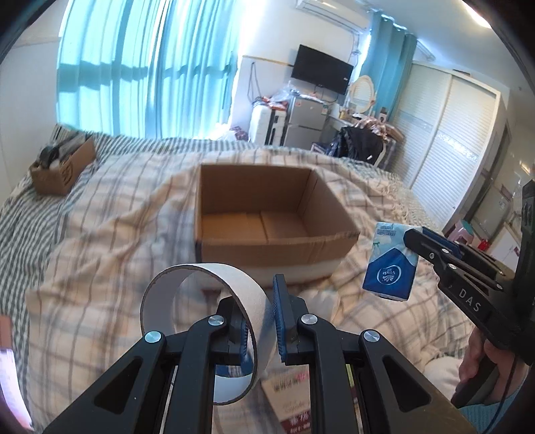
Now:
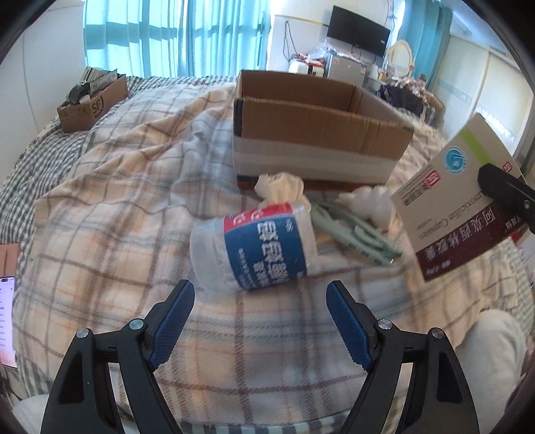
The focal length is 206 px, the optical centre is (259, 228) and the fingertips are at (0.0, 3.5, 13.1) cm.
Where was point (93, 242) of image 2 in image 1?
[93, 347]
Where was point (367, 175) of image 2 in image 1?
[316, 272]
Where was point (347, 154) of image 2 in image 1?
[295, 266]
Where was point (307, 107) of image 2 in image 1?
[259, 244]
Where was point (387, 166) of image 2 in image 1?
[334, 263]
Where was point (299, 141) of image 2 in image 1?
[251, 266]
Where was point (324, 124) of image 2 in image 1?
[274, 252]
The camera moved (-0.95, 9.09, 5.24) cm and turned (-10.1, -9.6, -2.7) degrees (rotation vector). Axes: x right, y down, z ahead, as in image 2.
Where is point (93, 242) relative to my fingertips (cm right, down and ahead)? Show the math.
In image 1: (93, 347)
Lens distortion: too large to triangulate
Estimated depth ≈ 16.1 cm
Right of the camera ≈ -17.1 cm
Down from the camera ≈ 1.4 cm
From the fingertips = (right, down, depth) - fingertips = (-17.1, 1.4, 16.1) - (0.0, 3.5, 13.1) = (-17.1, -2.1, 3.0) cm
Between the fingers? no
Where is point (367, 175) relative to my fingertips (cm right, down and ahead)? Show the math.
In image 1: (316, 272)
Lens distortion: too large to triangulate
Estimated depth ≈ 23.3 cm
Right of the camera ≈ 14.0 cm
Down from the camera ≈ -6.9 cm
From the fingertips = (right, down, depth) - fingertips = (14.0, -6.9, 23.3) - (0.0, 3.5, 13.1) = (14.0, -10.4, 10.2) cm
Between the fingers? no
